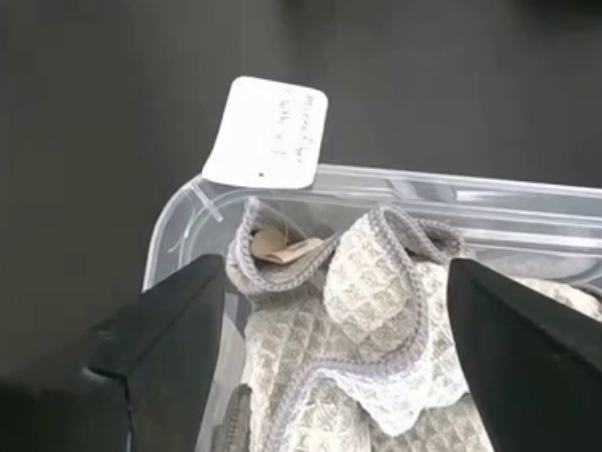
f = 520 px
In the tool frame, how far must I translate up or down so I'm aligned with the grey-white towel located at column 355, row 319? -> Down by 32mm.
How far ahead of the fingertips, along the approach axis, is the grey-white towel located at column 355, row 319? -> 29mm.
